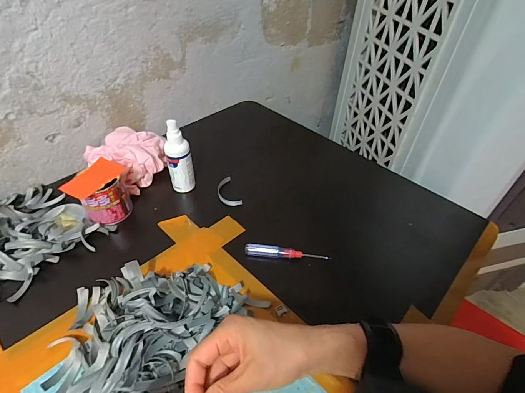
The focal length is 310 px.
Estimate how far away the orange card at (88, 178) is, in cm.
44.6
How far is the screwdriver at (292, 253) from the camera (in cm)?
44.2
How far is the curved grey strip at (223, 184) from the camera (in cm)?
53.1
